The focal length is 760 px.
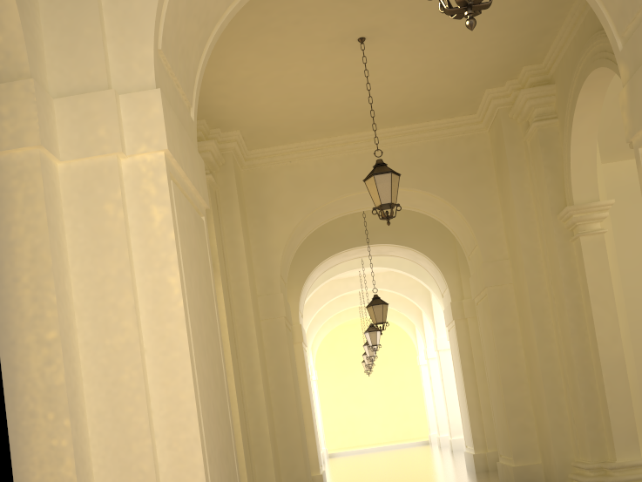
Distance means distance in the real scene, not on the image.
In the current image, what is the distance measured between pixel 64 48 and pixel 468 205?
9541 millimetres

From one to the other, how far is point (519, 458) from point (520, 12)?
7.01 m

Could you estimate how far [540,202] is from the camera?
12.5m

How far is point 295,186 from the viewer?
555 inches

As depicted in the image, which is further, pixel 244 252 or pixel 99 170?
pixel 244 252

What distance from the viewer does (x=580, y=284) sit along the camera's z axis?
11.6 meters

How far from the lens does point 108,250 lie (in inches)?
199

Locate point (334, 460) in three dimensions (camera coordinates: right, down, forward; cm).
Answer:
(59, 891, 3024)

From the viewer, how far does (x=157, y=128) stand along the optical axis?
5289mm

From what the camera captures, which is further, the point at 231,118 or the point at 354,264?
the point at 354,264

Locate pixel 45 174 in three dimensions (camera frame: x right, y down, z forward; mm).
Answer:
(-1748, -413, 4937)

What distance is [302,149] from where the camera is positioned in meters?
14.1

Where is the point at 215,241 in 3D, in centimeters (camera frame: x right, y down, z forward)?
(-165, 1, 1210)

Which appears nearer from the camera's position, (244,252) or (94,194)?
(94,194)

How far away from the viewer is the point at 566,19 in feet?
36.4

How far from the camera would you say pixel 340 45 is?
35.6 feet

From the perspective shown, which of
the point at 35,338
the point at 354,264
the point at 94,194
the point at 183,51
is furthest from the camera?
the point at 354,264

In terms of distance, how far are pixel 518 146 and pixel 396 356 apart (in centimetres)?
2771

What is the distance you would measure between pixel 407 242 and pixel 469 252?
386 cm

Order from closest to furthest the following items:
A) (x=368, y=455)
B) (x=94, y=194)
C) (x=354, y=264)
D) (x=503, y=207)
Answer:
(x=94, y=194) → (x=503, y=207) → (x=354, y=264) → (x=368, y=455)

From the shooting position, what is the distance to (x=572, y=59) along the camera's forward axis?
11294 millimetres

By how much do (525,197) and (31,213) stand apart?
951 centimetres

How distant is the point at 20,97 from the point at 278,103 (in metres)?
7.58
